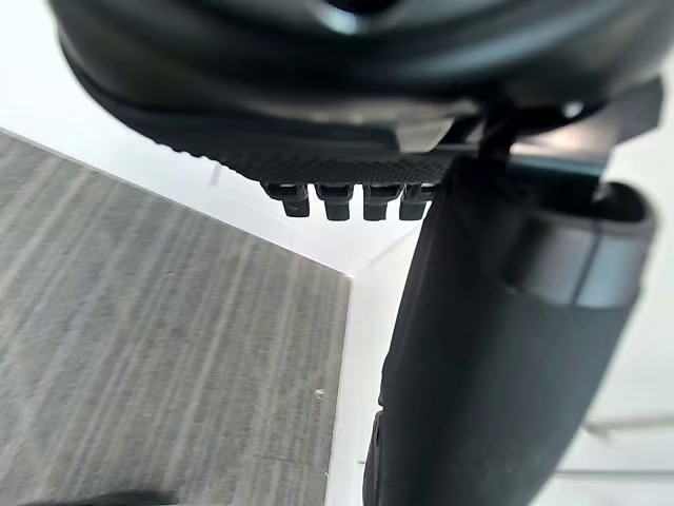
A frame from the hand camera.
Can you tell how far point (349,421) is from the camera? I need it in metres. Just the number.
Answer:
0.610
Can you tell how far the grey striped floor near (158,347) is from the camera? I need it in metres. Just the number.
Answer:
0.538
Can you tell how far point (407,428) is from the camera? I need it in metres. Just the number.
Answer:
0.062
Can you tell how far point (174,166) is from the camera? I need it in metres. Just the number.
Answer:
0.579
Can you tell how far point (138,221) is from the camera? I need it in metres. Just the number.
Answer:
0.602
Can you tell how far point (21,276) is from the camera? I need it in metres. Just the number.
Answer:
0.476
